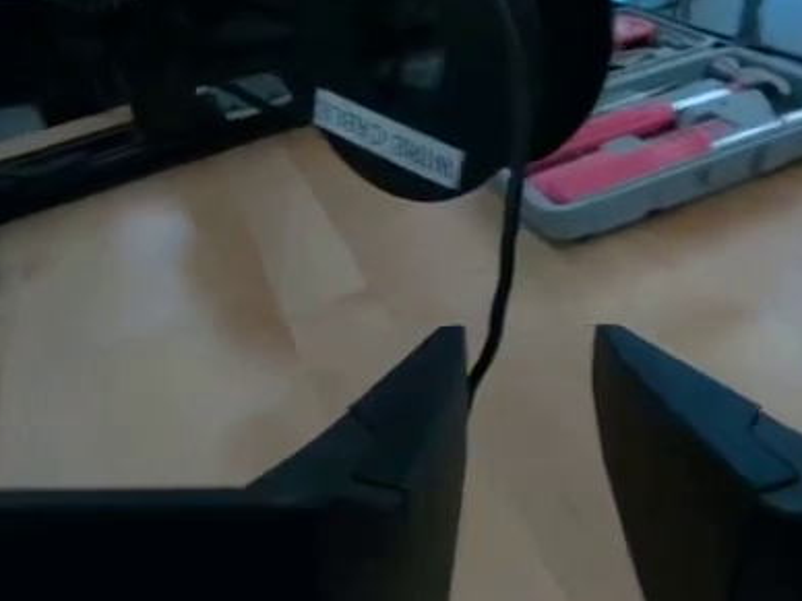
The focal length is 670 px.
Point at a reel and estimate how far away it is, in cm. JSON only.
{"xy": [404, 77], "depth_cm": 14.1}
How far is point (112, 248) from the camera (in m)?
0.403
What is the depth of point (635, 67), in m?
0.446
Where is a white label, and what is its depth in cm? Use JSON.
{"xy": [404, 145], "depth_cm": 14.5}
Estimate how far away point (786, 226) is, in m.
0.318
